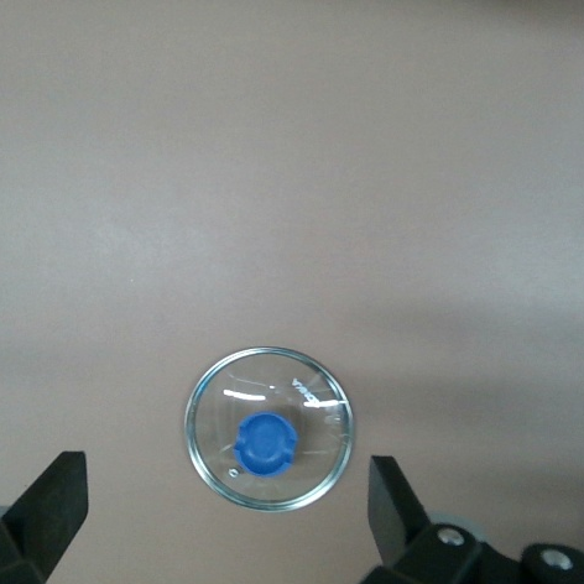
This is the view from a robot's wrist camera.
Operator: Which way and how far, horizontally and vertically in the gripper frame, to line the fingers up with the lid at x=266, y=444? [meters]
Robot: right: 0.017m; down: 0.092m
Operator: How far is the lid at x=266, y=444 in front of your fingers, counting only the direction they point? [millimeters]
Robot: 268mm
